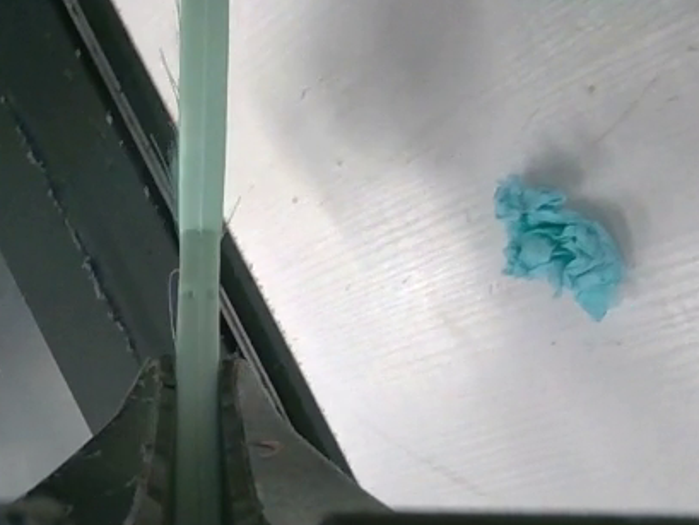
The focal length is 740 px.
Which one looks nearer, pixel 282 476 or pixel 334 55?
pixel 282 476

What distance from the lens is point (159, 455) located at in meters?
0.091

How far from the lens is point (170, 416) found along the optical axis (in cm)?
10.5

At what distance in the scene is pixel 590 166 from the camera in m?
0.304

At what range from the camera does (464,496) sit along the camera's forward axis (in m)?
0.360

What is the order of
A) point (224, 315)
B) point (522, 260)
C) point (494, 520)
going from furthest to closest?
point (224, 315) → point (522, 260) → point (494, 520)

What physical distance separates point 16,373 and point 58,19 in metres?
0.235

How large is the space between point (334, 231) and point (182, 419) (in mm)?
249

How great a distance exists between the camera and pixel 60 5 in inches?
15.20

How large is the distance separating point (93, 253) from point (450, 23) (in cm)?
23.4

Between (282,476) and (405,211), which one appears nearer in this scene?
(282,476)

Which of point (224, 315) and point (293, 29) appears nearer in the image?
point (293, 29)

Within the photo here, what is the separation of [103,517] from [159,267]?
342mm

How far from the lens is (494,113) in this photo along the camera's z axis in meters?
0.311

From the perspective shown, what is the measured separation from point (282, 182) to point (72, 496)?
289mm

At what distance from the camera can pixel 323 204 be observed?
34.9cm

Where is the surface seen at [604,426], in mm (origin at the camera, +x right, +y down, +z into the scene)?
(103, 68, 327)

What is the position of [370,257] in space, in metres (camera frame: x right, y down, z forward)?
(0.008, -0.002, 0.347)

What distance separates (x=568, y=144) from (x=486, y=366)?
0.329 feet

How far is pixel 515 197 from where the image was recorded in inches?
12.27

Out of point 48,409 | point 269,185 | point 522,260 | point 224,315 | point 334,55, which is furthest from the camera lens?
point 48,409

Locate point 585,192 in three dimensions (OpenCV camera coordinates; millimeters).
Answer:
(88, -27, 307)

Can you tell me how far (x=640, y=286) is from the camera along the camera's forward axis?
1.012 ft
